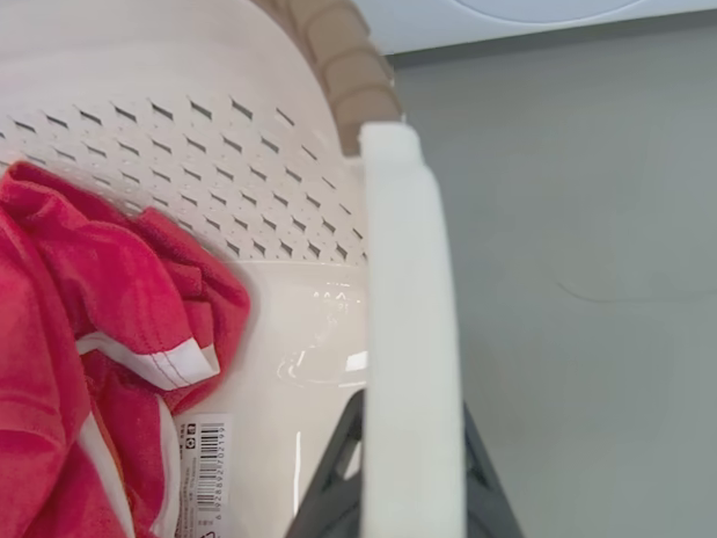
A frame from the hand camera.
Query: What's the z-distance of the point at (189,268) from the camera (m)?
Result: I'd estimate 0.202 metres.
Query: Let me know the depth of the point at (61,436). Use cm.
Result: 16.8 centimetres.
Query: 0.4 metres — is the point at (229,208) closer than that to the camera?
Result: yep
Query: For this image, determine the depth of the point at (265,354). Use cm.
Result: Roughly 21.8 centimetres from the viewpoint.
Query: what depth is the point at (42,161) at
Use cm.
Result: It's roughly 17.6 centimetres from the lens.
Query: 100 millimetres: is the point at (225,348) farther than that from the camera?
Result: yep
